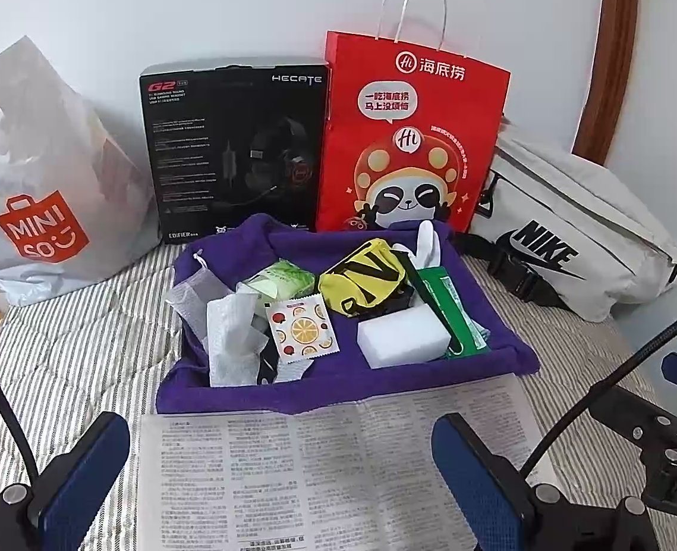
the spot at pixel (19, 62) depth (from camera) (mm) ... 184
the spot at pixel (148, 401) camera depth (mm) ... 288
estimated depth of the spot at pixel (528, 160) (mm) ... 436
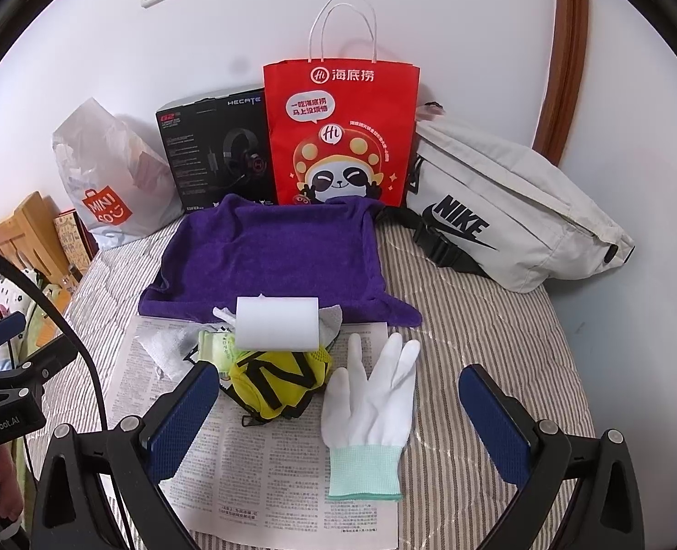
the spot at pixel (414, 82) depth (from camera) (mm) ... 330
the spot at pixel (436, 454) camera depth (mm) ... 241
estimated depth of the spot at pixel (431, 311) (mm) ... 369
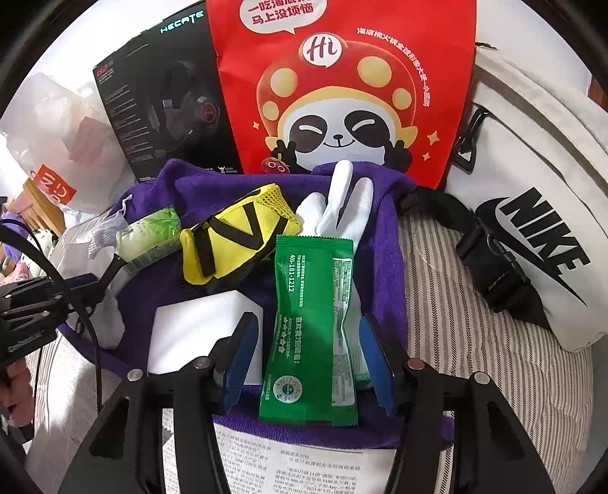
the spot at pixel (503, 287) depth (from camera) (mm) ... 146
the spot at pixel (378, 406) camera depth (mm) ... 109
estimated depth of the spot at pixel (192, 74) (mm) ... 165
